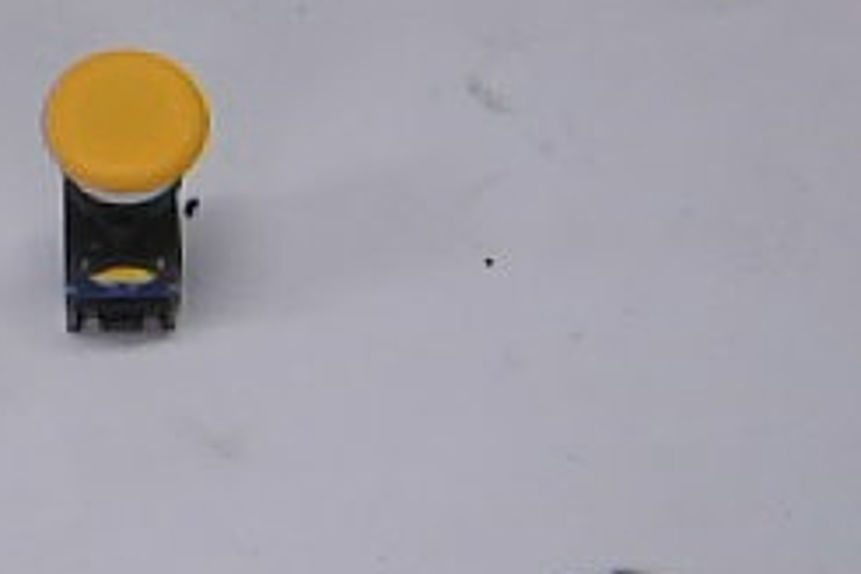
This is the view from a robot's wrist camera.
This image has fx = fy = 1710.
[INFO] the yellow cap width, estimated: 3.7 cm
